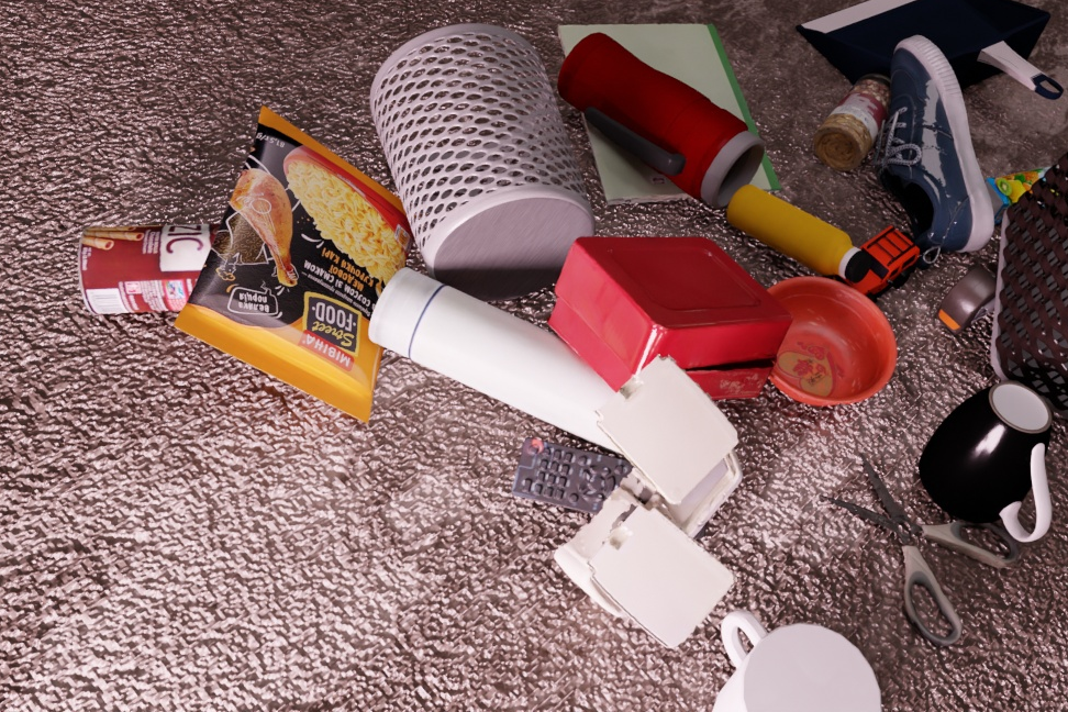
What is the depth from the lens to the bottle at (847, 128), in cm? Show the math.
Opposite edges: (889, 79), (824, 163)
Physical size across the view ~ 11.0 cm
Apparent size = sqrt((889 - 824)**2 + (163 - 79)**2) = 106 px
Focal length ~ 1010 px
Distance = focal length * physical size / apparent size = 1010 * 11.0 / 106 = 104.8 cm
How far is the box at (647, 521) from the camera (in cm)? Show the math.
Opposite edges: (684, 371), (612, 615)
Physical size across the view ~ 16.4 cm
Apparent size = sqrt((684 - 612)**2 + (615 - 371)**2) = 254 px
Distance = focal length * physical size / apparent size = 1010 * 16.4 / 254 = 65.2 cm
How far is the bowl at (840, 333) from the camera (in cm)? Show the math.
Opposite edges: (830, 278), (830, 406)
Physical size across the view ~ 11.0 cm
Apparent size = 406 - 278 = 128 px
Distance = focal length * physical size / apparent size = 1010 * 11.0 / 128 = 86.8 cm
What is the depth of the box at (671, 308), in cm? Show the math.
Opposite edges: (554, 304), (790, 326)
Physical size across the view ~ 18.5 cm
Apparent size = sqrt((790 - 554)**2 + (326 - 304)**2) = 237 px
Distance = focal length * physical size / apparent size = 1010 * 18.5 / 237 = 78.8 cm
